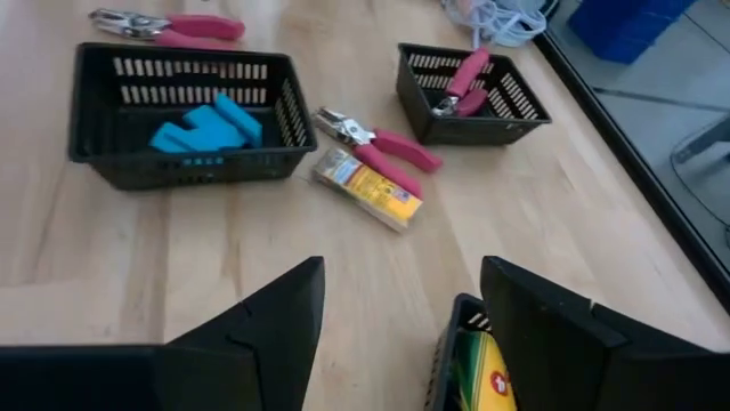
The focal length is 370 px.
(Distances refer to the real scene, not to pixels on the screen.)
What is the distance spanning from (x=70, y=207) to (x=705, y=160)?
3.050 m

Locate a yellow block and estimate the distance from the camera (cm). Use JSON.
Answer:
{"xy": [365, 187], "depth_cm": 31.8}

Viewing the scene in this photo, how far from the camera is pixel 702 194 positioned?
204.3 centimetres

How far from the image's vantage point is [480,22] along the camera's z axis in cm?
54.4

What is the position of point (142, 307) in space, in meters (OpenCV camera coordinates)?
(-0.143, 0.063, 0.232)

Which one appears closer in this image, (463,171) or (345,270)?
(345,270)

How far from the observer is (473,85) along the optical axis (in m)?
0.466

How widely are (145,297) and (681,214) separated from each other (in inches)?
22.15

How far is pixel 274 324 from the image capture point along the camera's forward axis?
6.6cm

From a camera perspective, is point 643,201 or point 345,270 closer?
point 345,270

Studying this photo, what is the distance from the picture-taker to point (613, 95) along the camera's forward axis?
7.812ft

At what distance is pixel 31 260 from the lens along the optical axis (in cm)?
22.8

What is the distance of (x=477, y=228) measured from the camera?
0.355 m

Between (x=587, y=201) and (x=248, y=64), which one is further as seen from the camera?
(x=587, y=201)

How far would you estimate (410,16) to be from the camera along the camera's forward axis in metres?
0.550

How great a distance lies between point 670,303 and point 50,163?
0.567m

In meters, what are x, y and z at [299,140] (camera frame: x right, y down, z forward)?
(-0.056, -0.053, 0.298)

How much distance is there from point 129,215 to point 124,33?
206 millimetres
